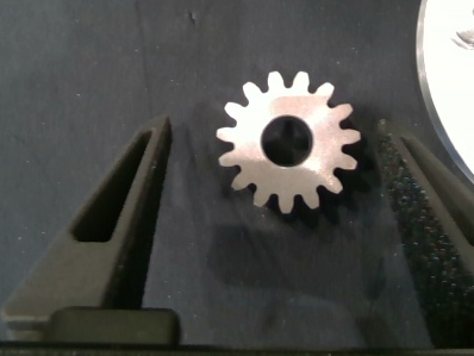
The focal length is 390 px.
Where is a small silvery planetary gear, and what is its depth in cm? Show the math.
Position in the image: (289, 181)
Edge pixels: (229, 142), (355, 142)
Apparent size = 355 − 229 = 126 px
Actual size ≈ 3.7 cm
Depth = focal length × actual size / apparent size = 390 × 3.7 / 126 = 11.5 cm
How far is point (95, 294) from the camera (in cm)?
6.6
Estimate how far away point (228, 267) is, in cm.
14.2
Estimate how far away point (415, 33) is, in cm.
13.5
